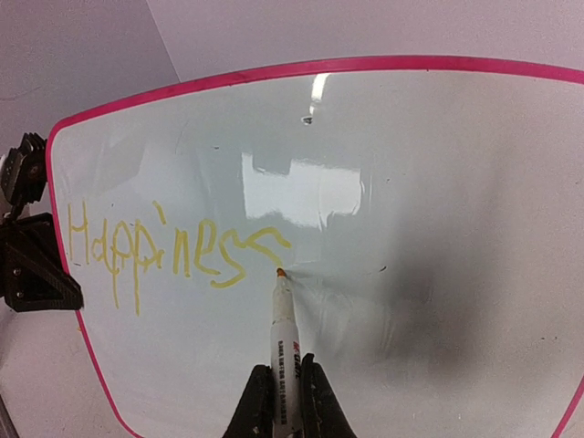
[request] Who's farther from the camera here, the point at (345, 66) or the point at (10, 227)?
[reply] Looks like the point at (10, 227).
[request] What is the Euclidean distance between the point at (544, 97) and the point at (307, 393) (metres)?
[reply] I get 0.138 m.
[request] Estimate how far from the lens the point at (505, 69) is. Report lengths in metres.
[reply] Looks like 0.094 m.
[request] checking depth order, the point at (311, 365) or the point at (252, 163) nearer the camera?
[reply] The point at (311, 365).
